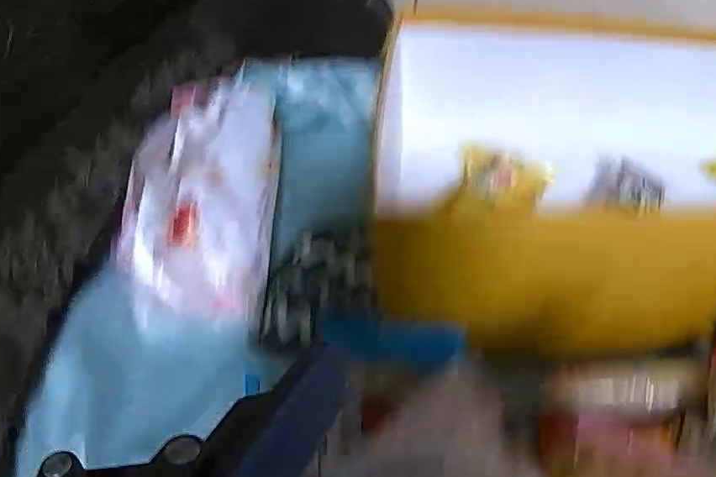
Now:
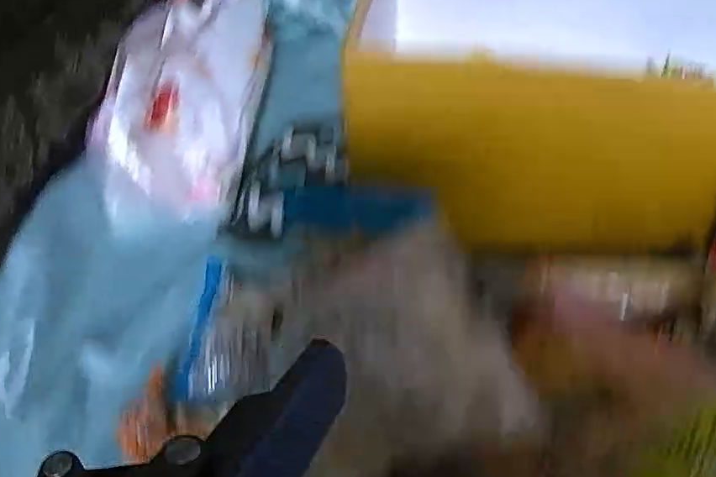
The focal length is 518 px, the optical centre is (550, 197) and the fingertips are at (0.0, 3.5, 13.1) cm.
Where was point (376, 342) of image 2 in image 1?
out of view
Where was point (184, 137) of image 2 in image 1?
[207, 252]
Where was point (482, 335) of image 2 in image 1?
[518, 471]
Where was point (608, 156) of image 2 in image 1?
[619, 279]
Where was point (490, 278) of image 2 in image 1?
[514, 393]
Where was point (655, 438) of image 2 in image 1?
out of view
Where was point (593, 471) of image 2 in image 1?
out of view
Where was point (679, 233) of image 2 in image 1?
[685, 331]
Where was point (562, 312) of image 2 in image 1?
[584, 432]
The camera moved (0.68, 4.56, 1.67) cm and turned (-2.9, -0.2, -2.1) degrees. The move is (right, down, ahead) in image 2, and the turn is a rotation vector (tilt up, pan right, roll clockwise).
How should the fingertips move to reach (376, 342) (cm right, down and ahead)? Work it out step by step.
In image 1: out of view, so can't triangulate
Depth by eye ≈ 13.7 cm
Right of the camera ≈ -4.9 cm
Down from the camera ≈ 4.1 cm
From the fingertips = (right, down, depth) - fingertips = (-4.9, 4.1, 13.7) - (0.0, 3.5, 13.1) = (-4.9, 0.6, 0.6) cm
Between the fingers? maybe
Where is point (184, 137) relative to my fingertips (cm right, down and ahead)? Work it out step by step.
In image 1: (207, 252)
Lens distortion: too large to triangulate
Depth by eye ≈ 24.0 cm
Right of the camera ≈ -20.9 cm
Down from the camera ≈ -3.4 cm
From the fingertips = (right, down, depth) - fingertips = (-20.9, -3.4, 24.0) - (0.0, 3.5, 13.1) = (-20.9, -6.9, 10.9) cm
Between the fingers? no
